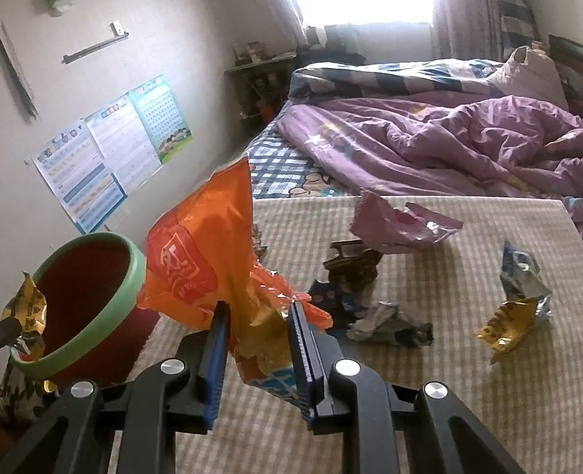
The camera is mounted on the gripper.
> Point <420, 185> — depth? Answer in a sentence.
From the viewpoint of this photo, point <420, 185> is 85.8 cm away.
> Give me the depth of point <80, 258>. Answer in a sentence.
The camera sees point <80, 258> at a depth of 38.3 cm.
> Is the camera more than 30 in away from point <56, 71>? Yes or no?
yes
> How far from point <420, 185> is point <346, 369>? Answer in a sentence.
Measured point to point, point <346, 369> and point <420, 185> are 89.7 cm apart.
